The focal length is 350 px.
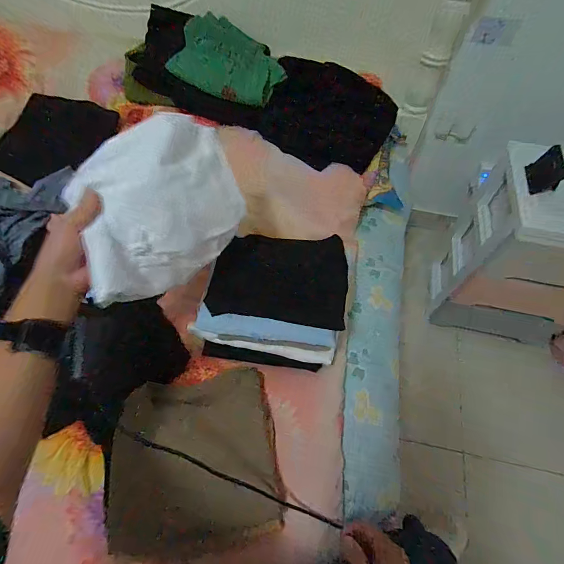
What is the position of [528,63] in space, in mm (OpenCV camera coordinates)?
(667, -591, 947)

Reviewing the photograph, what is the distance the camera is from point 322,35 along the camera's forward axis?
3.040 ft

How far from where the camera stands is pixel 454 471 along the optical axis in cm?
101.7

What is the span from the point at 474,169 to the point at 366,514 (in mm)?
1000

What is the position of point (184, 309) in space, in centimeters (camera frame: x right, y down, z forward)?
(-19.4, 5.5, 69.4)

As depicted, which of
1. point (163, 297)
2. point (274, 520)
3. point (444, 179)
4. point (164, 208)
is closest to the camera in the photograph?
point (164, 208)

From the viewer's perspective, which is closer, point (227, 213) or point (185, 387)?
point (227, 213)

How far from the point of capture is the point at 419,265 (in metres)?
1.27

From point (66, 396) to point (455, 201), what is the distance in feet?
3.81

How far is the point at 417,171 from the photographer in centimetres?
119.3

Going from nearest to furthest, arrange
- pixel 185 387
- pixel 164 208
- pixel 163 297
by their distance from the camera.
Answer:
pixel 164 208 < pixel 185 387 < pixel 163 297

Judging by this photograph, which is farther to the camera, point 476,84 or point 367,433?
point 476,84

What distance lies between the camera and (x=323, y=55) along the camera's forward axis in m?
0.95

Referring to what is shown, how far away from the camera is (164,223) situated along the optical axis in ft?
1.47

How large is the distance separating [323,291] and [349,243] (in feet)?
0.60

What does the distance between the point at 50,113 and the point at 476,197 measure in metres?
1.18

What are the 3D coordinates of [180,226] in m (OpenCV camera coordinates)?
(-0.134, -0.074, 0.462)

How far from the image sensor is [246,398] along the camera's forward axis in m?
0.58

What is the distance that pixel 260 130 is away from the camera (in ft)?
2.70

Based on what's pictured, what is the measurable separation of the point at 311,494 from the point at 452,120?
1082mm

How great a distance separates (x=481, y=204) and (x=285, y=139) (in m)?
0.60

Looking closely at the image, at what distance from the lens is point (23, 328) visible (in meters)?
0.35

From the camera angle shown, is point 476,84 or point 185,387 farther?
point 476,84
